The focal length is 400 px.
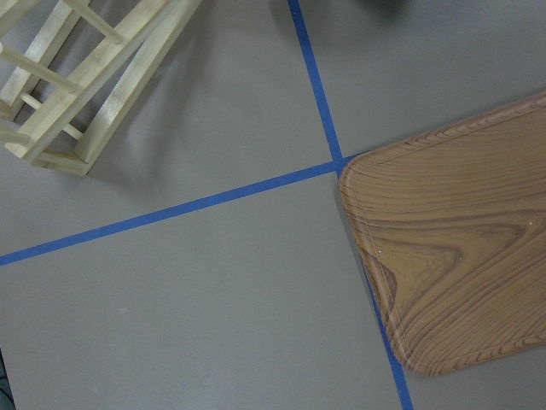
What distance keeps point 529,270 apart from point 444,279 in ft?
0.248

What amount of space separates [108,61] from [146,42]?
0.066m

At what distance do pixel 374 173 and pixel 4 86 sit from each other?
38.7 cm

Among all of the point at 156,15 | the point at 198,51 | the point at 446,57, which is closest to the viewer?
the point at 156,15

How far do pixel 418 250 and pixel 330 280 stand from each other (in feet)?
0.284

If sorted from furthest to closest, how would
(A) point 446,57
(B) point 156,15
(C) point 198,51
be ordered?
(C) point 198,51
(A) point 446,57
(B) point 156,15

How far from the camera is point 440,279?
0.365 metres

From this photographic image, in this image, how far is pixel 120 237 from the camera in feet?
1.340

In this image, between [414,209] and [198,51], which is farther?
[198,51]

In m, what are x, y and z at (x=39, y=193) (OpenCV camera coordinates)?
(-0.246, -0.015, 0.417)

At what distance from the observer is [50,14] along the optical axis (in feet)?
1.317

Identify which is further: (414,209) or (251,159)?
(251,159)

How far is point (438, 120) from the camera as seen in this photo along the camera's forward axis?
0.378 meters

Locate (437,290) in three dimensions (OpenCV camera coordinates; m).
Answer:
(0.151, 0.077, 0.365)

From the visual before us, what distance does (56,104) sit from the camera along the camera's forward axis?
326 millimetres

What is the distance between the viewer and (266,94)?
39.5 cm

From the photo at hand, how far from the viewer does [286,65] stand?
15.49 inches

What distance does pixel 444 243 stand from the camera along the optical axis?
365 mm

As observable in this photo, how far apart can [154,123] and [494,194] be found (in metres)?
0.334

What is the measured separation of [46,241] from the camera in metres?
0.416

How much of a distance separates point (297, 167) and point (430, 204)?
129 millimetres

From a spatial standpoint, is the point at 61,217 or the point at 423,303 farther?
the point at 61,217

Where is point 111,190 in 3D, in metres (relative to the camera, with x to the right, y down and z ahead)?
(-0.167, -0.018, 0.410)
